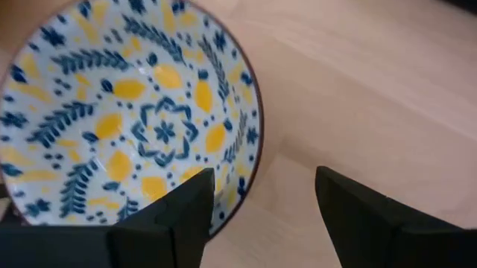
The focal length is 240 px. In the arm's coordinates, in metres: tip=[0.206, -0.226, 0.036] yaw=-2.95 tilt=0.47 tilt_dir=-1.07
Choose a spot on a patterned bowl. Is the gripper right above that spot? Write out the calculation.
Patterned bowl: at (131, 111)
Going straight down, the gripper lands at: (266, 170)
Gap right in the picture ≈ -0.083 m
Gap up in the picture ≈ 0.036 m
Picture right, in the arm's axes = (cos(yaw), sin(yaw)) = (cos(-2.95), sin(-2.95)) = (-0.982, -0.190)
Picture up, in the arm's axes = (-sin(yaw), cos(yaw)) = (0.190, -0.982)
Move = gap right × picture right + gap up × picture up = -0.083 × (-0.982, -0.190) + 0.036 × (0.190, -0.982) = (0.088, -0.020) m
New position = tip + move = (0.206, -0.226) + (0.088, -0.020) = (0.294, -0.246) m
Distance to move = √(0.088² + (-0.020)²) = 0.090 m
Lined up (within 0.02 m)? 0.090 ≥ 0.02, so no
